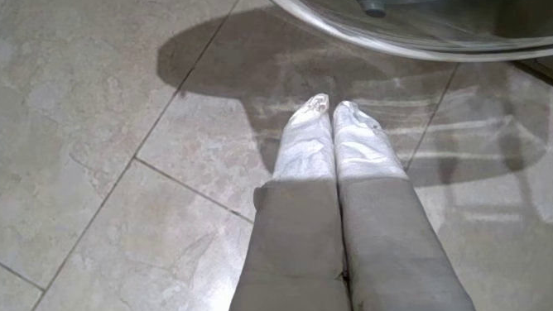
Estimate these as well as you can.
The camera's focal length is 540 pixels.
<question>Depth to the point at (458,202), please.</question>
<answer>0.737 m.</answer>
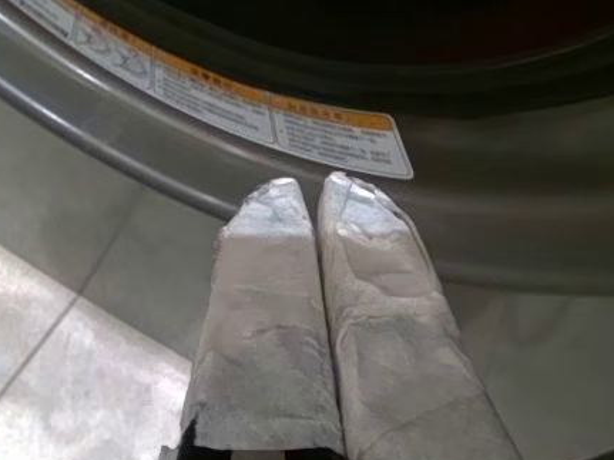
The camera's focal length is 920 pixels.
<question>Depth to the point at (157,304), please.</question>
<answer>0.632 m.</answer>
